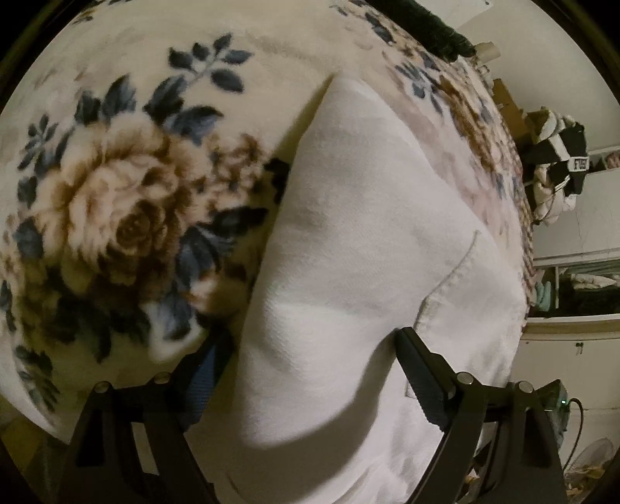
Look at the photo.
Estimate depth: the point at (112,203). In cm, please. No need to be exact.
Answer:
It's roughly 7 centimeters from the lens.
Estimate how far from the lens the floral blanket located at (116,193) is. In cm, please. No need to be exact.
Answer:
7 centimeters or so.
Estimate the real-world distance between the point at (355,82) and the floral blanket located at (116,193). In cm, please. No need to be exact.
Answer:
Looks like 14 centimeters.
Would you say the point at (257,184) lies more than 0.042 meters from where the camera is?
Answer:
yes
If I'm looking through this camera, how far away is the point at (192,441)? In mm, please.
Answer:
That's 82 millimeters.
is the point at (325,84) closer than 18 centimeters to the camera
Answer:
yes
